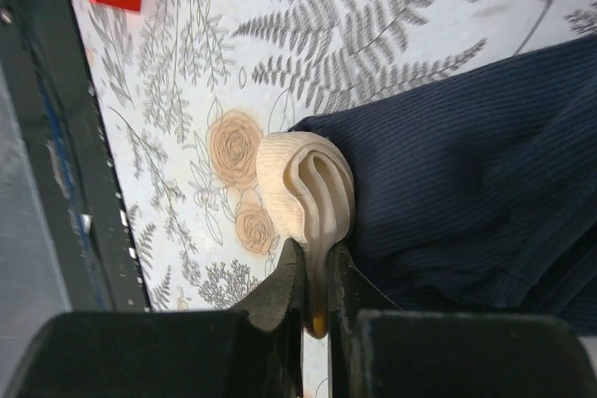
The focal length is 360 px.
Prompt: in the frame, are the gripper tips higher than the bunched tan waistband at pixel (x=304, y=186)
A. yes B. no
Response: B

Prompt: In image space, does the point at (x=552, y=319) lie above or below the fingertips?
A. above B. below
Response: B

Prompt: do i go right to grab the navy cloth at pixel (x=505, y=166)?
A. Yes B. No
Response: A

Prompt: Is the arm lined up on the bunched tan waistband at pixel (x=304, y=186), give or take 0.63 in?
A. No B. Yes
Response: A

